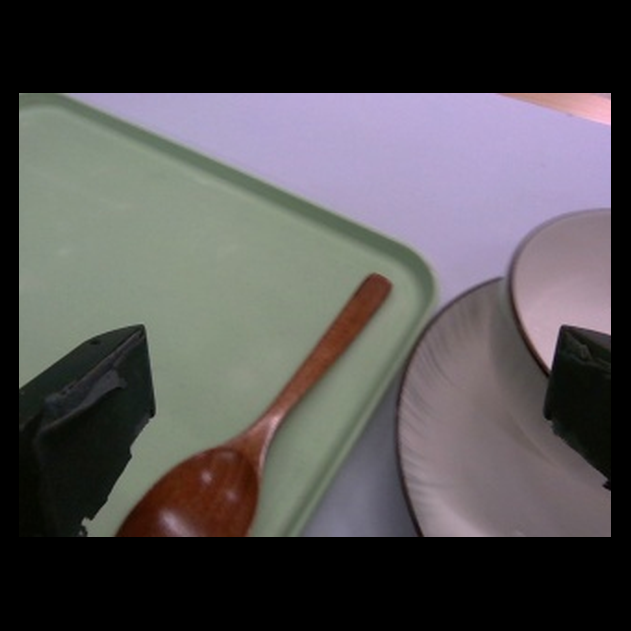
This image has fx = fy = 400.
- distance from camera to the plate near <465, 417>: 173 mm
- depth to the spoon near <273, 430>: 175 mm
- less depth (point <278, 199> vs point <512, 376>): point <512, 376>
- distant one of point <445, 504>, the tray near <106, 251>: the tray near <106, 251>
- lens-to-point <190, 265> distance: 232 mm
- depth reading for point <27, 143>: 302 mm
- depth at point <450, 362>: 178 mm
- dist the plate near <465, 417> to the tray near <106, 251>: 216 mm
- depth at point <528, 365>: 123 mm
